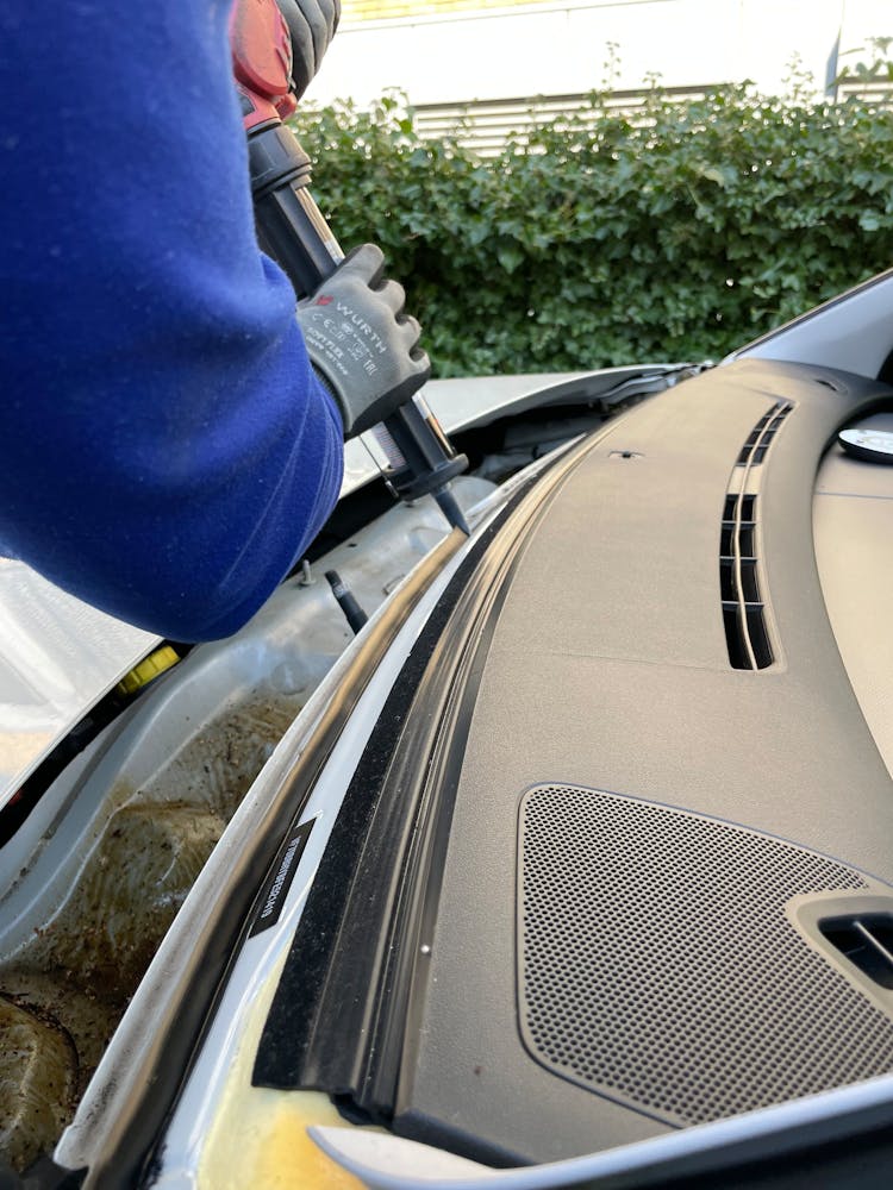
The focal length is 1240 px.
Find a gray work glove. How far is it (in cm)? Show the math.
Position in the image: (362, 342)
Opposite edges: (348, 256), (376, 423)
Size in the image = √((376 - 348)² + (423 - 256)²) = 169 px
Actual size ≈ 11.8 cm
Depth = focal length · actual size / size in the image = 1240 · 11.8 / 169 = 86.6 cm
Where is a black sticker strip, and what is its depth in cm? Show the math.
Position in the image: (281, 877)
Opposite edges: (253, 937), (311, 819)
Size in the image = √((311 - 253)² + (937 - 819)²) = 131 px
Actual size ≈ 7.5 cm
Depth = focal length · actual size / size in the image = 1240 · 7.5 / 131 = 71.0 cm
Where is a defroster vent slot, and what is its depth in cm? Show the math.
Position in the image: (743, 586)
Opposite edges: (735, 495), (749, 669)
Size in the image = √((749 - 735)² + (669 - 495)²) = 175 px
Actual size ≈ 12.5 cm
Depth = focal length · actual size / size in the image = 1240 · 12.5 / 175 = 88.6 cm
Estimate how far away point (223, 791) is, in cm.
105.5
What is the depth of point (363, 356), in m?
0.839
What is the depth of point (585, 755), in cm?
70.5
